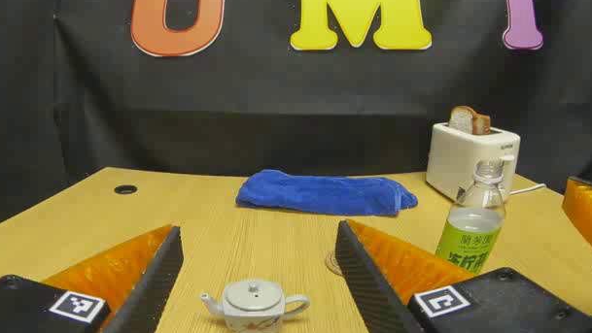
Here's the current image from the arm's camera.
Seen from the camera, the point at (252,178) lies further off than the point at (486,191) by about 44.8 centimeters.
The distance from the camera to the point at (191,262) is 40.9 centimeters.
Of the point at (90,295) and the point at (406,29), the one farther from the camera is the point at (406,29).
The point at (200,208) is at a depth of 58.7 centimeters.
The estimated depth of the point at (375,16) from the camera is 63.7 centimeters.
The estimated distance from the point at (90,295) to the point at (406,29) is 76.6 centimeters.
